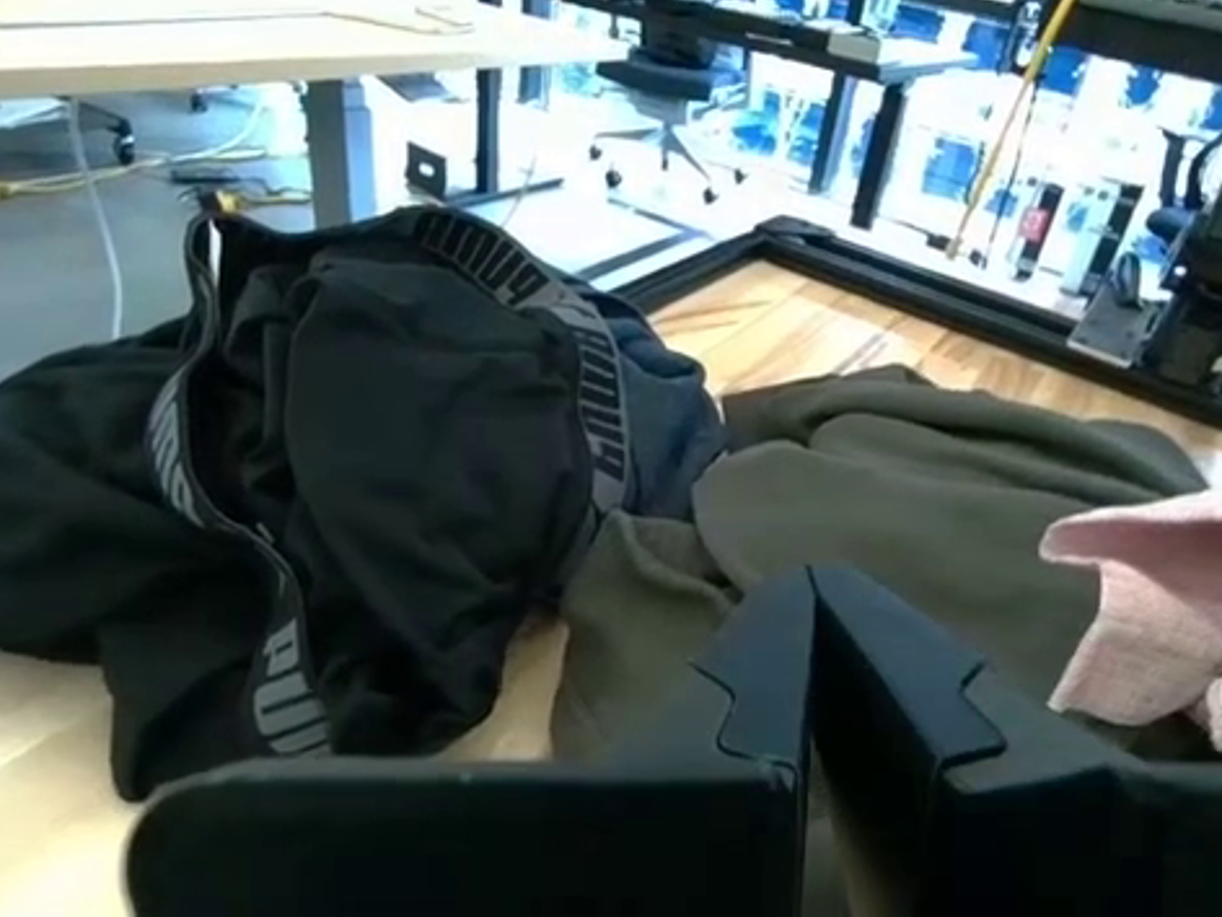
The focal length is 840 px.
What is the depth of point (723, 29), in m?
1.989
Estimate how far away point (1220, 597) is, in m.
0.202
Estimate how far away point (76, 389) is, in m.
0.328
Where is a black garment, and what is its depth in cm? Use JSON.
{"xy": [260, 506], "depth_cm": 27.7}
